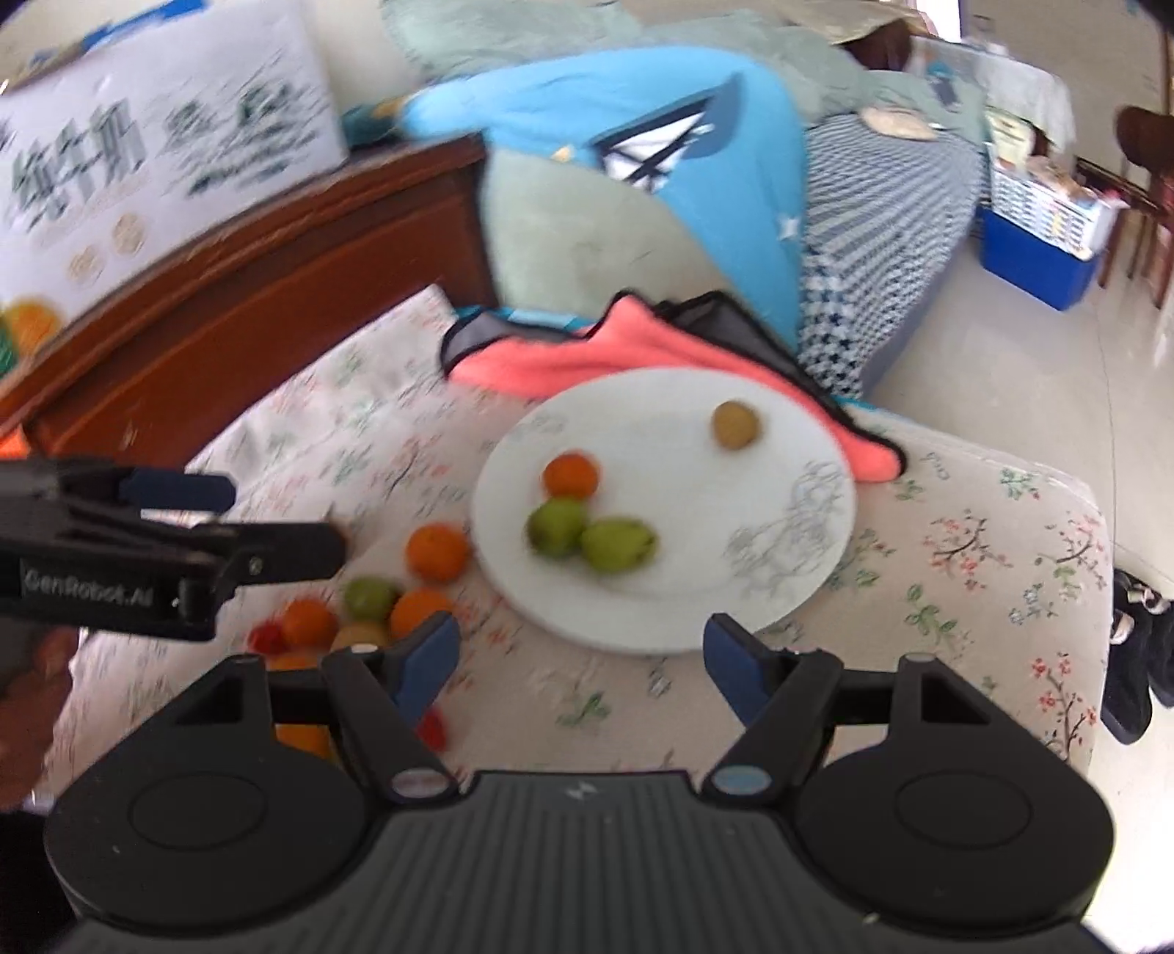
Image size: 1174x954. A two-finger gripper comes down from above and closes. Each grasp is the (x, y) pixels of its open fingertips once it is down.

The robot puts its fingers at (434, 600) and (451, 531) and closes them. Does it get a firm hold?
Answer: Yes

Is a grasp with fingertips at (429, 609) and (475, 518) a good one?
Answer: No

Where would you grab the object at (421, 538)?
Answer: [[403, 582], [470, 536]]

